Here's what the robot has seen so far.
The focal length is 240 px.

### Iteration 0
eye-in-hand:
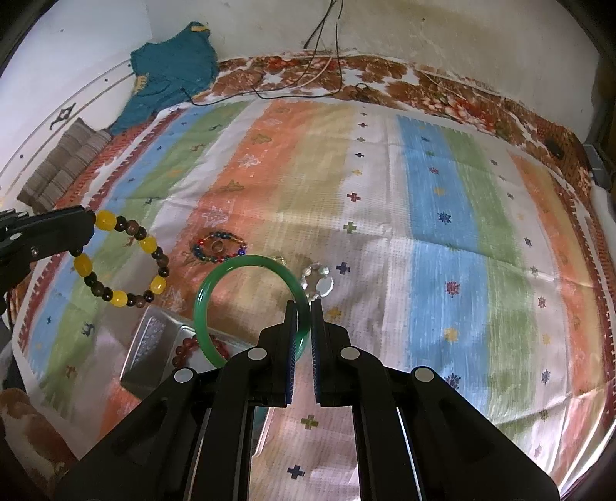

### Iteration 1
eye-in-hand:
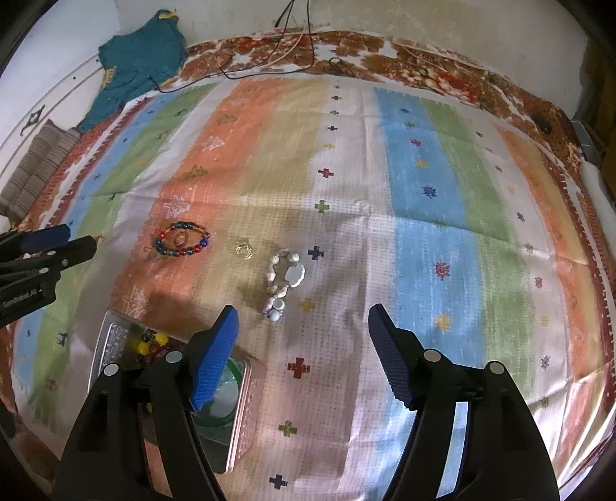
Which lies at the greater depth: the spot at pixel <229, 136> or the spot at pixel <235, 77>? The spot at pixel <235, 77>.
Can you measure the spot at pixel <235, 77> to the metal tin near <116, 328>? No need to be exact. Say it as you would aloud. Sixty-one centimetres.
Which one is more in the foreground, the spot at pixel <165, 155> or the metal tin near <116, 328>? The metal tin near <116, 328>.
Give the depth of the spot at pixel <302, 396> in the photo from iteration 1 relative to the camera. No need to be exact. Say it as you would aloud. Eighteen centimetres.
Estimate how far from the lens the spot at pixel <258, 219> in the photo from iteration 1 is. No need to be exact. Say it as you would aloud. Twenty-seven centimetres.
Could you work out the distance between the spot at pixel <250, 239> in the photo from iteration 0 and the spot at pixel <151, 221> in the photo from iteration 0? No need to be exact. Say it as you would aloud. Eighteen centimetres.
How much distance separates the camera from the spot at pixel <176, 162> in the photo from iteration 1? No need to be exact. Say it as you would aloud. Thirty-two centimetres.
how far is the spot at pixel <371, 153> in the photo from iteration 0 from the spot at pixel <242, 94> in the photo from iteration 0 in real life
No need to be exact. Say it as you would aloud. Forty-seven centimetres.
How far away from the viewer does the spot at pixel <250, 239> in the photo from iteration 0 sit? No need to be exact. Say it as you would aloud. Thirty centimetres.
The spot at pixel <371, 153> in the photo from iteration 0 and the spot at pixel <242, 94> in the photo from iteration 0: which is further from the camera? The spot at pixel <242, 94> in the photo from iteration 0.
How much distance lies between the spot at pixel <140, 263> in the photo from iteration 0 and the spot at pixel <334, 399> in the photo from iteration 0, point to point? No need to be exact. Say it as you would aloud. Thirty-three centimetres.
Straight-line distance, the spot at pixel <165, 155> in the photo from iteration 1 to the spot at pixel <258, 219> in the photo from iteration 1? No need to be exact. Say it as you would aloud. Twenty-four centimetres.
